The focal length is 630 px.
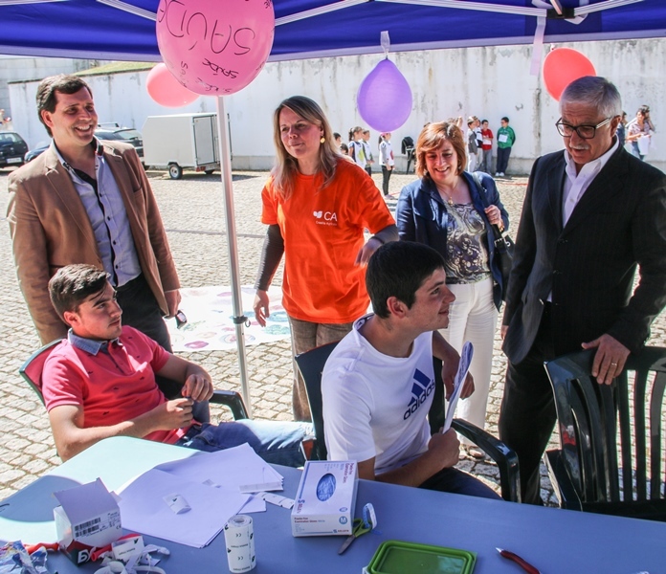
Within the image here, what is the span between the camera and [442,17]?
3.58 meters

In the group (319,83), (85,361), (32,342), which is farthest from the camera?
(319,83)

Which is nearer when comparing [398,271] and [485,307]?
[398,271]

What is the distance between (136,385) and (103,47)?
2198 mm

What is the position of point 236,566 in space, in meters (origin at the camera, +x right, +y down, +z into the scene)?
(-0.23, 0.67, 1.51)

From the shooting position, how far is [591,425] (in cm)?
233

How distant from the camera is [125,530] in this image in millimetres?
1722

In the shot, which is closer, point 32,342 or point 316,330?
point 316,330

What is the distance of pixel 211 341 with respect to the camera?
5.64m

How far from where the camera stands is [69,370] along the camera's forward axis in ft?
8.13

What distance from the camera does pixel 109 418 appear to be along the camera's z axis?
8.42ft

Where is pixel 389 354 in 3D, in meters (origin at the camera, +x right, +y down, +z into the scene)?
(0.19, 0.23, 2.16)

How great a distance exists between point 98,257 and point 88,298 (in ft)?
1.94

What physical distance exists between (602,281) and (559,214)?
1.04 ft

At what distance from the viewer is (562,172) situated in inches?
102

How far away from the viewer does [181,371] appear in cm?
289

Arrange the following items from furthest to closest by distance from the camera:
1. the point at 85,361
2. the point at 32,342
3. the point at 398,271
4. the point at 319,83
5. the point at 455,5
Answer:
the point at 319,83 → the point at 32,342 → the point at 455,5 → the point at 85,361 → the point at 398,271

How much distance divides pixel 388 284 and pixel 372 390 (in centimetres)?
35

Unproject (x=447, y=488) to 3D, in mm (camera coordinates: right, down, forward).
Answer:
(404, 711, 2230)

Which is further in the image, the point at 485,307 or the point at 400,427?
the point at 485,307

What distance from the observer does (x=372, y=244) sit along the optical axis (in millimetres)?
3125

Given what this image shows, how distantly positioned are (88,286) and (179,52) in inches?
41.2

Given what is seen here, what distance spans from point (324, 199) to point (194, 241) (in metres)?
7.73
